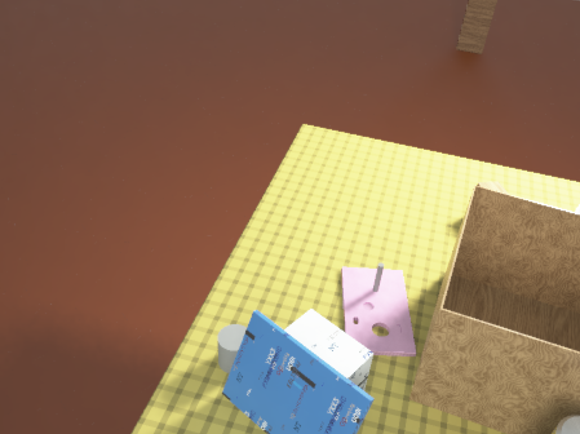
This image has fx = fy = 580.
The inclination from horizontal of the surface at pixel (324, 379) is 65 deg.
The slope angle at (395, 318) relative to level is 1 deg.
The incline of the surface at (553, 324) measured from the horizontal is 0 deg.
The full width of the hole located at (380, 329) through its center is 2.6 centimetres.
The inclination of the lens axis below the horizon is 39 deg.
